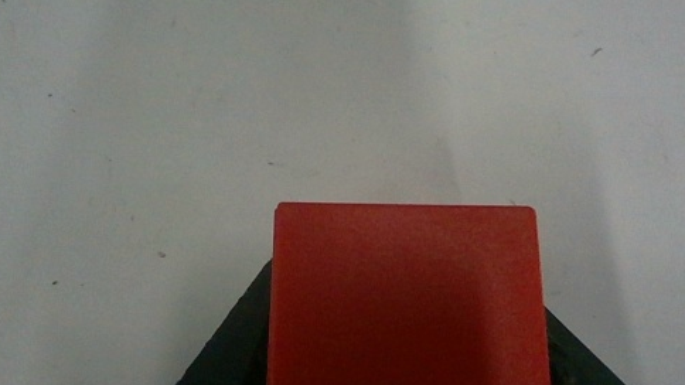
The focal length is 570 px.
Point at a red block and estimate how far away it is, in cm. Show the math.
Pixel: (411, 371)
Endpoints: (269, 343), (545, 343)
Size in the image = 545 − 269 = 276 px
Physical size ≈ 3.6 cm
Depth = focal length × physical size ÷ size in the image = 570 × 3.6 ÷ 276 = 7.4 cm
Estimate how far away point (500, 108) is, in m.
0.126
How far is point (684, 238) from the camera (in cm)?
11.6
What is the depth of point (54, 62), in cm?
13.0
